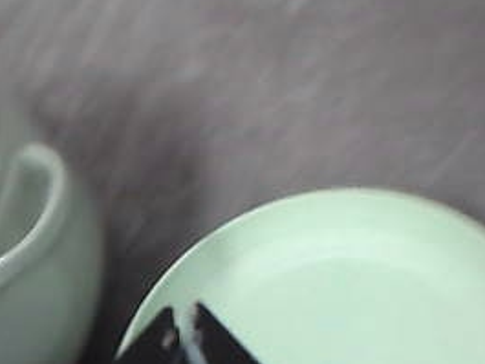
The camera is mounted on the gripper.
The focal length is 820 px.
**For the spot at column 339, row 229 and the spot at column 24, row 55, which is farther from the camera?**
spot at column 24, row 55

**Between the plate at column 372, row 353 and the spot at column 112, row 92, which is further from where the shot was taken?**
spot at column 112, row 92

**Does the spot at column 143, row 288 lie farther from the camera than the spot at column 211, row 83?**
no

